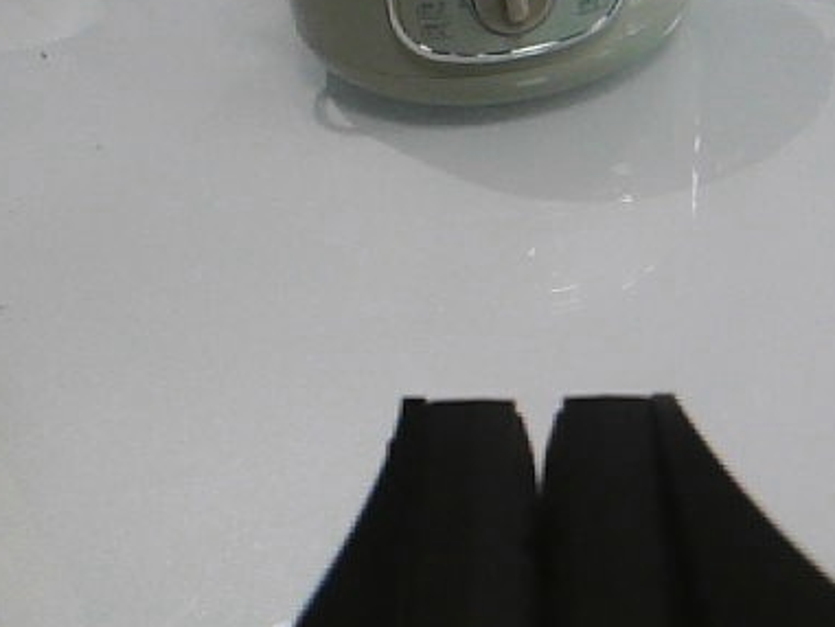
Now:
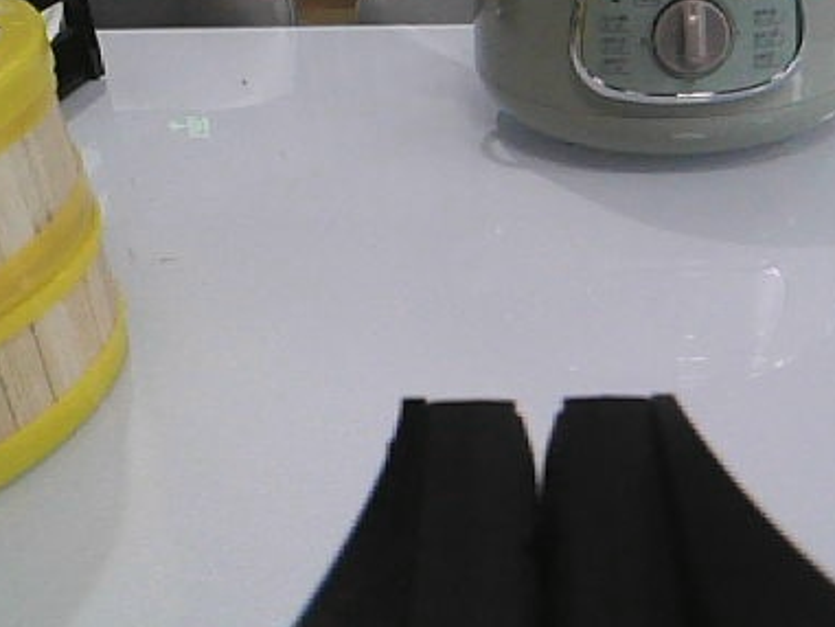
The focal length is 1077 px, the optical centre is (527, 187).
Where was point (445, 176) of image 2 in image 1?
[281, 156]
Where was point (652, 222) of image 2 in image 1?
[499, 187]
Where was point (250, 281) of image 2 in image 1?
[89, 325]
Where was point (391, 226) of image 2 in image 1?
[230, 231]
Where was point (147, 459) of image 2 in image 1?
[11, 570]
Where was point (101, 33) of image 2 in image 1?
out of view
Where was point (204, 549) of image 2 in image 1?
out of view
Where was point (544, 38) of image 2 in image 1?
[360, 4]
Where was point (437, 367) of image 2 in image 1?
[299, 405]
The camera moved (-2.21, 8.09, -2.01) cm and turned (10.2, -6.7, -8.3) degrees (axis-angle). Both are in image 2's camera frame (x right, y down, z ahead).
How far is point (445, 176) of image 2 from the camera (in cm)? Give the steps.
Same point in image 1: (281, 156)
Lens distortion: small
Without the rotation = (281, 156) rotated by (-10.2, 6.7, 8.3) degrees = (402, 321)
Parallax in y = 321 - 176 = 145 px
Pixels from centre = 321 - 187 = 134 px
Depth = (focal length · move down - pixels from centre · move ahead) / parallax = (1077 · 8.09 - 134 · (-2.01)) / 145 = (8712.93 - (-269.34)) / 145 = 8982.27 / 145 = 61.9 cm
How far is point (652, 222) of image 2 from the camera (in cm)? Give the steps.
Same point in image 1: (499, 187)
Lens distortion: small
Without the rotation = (499, 187) rotated by (-10.2, 6.7, 8.3) degrees = (612, 386)
Parallax in y = 386 - 222 = 164 px
Pixels from centre = 386 - 187 = 199 px
Depth = (focal length · move down - pixels from centre · move ahead) / parallax = (1077 · 8.09 - 199 · (-2.01)) / 164 = (8712.93 - (-399.99)) / 164 = 9112.92 / 164 = 55.6 cm
